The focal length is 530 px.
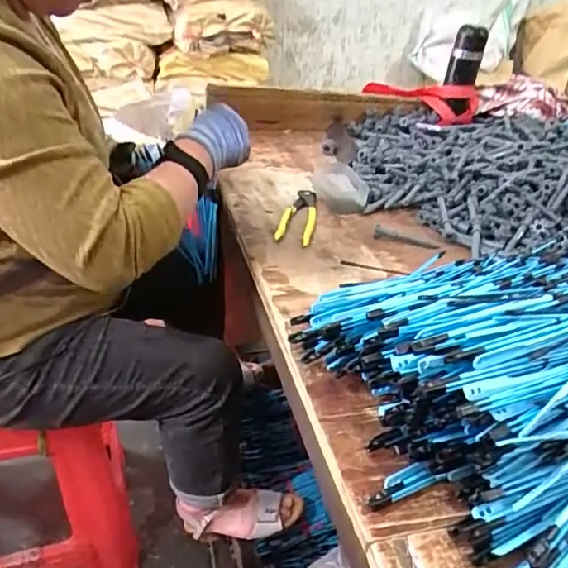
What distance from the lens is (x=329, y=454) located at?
0.434m

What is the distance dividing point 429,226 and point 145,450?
988mm

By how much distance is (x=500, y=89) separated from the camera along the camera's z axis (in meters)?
1.195

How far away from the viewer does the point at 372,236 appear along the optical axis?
2.552 feet

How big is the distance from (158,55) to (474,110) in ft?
5.039

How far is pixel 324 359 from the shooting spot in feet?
1.712

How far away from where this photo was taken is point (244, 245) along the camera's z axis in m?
0.732

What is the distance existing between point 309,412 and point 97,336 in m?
0.378

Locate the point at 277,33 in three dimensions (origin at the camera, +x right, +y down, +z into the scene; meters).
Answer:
(-0.031, -1.169, 2.492)

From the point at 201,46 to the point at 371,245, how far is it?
189.7 centimetres

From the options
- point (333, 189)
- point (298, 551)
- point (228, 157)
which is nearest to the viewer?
point (228, 157)

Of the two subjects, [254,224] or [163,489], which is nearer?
[254,224]

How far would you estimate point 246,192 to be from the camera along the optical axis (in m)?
0.857

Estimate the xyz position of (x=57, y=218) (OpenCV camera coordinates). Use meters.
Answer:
(-0.221, -0.064, 0.520)

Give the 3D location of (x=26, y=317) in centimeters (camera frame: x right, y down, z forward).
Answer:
(-34.0, 4.5, 70.5)

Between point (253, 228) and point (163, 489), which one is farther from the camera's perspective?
point (163, 489)

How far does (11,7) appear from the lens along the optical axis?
0.578 meters

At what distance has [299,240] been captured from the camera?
0.744 m

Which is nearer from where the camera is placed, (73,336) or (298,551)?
(73,336)

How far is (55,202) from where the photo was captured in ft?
1.684

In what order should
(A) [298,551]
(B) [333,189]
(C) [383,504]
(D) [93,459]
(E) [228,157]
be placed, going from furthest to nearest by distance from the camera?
(A) [298,551], (D) [93,459], (B) [333,189], (E) [228,157], (C) [383,504]

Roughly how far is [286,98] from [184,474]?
76.6 cm

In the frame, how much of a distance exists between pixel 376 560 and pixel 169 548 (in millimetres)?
934
